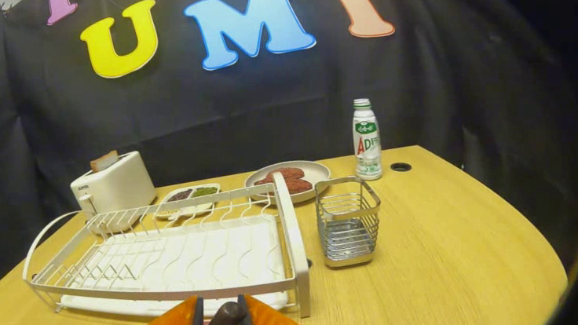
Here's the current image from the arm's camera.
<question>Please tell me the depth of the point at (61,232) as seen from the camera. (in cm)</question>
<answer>~51 cm</answer>
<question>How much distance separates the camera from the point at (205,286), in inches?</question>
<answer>~11 in</answer>
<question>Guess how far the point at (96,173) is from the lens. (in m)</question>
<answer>~0.46 m</answer>
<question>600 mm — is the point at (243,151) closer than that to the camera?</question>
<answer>no</answer>
